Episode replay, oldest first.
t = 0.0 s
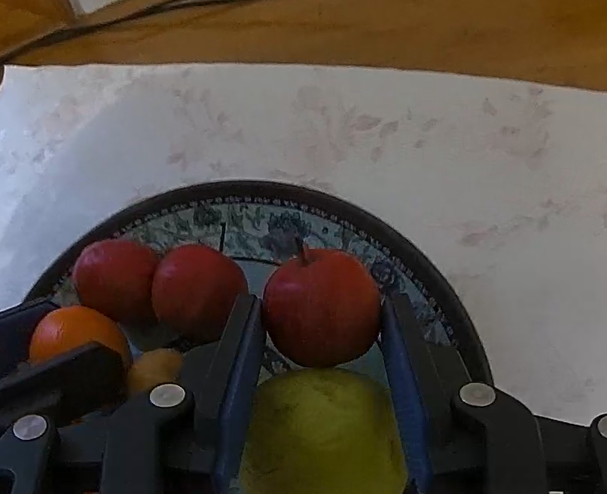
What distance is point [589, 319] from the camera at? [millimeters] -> About 136 mm
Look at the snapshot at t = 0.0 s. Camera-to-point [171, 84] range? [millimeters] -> About 259 mm
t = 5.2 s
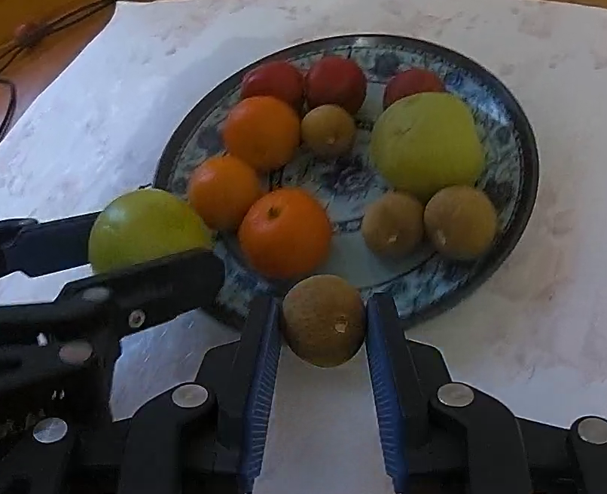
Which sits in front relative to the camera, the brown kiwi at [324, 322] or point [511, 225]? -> The brown kiwi at [324, 322]
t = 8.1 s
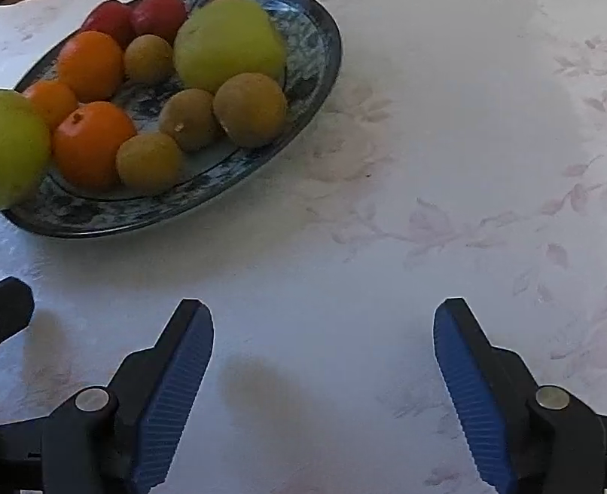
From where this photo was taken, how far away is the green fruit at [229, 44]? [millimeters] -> About 158 mm
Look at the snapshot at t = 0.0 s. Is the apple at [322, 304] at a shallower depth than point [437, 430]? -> No
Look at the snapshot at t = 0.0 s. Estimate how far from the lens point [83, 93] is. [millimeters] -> About 272 mm
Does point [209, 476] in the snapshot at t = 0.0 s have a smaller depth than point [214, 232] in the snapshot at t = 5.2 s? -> Yes
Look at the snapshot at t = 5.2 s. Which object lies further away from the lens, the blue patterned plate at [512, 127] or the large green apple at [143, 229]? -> The blue patterned plate
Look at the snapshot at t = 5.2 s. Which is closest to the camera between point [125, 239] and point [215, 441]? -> Point [215, 441]
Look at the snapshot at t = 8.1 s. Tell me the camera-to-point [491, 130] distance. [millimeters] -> About 166 mm
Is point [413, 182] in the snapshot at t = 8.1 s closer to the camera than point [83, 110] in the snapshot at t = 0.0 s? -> Yes
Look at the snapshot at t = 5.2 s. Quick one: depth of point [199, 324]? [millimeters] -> About 193 mm
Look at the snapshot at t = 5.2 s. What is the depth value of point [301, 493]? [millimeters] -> About 148 mm
